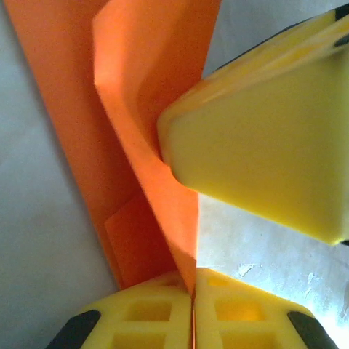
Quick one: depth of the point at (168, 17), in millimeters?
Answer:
Roughly 79 millimeters.
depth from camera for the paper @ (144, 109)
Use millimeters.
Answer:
It's about 76 millimeters away.
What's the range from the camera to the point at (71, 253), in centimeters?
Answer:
The point at (71, 253) sits about 7.3 centimeters away.
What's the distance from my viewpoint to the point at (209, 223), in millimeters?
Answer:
The camera is 109 millimeters from the point at (209, 223).
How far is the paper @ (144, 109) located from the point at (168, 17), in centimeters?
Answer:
About 2.7 centimeters, straight-line.
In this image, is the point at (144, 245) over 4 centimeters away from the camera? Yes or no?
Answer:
Yes.
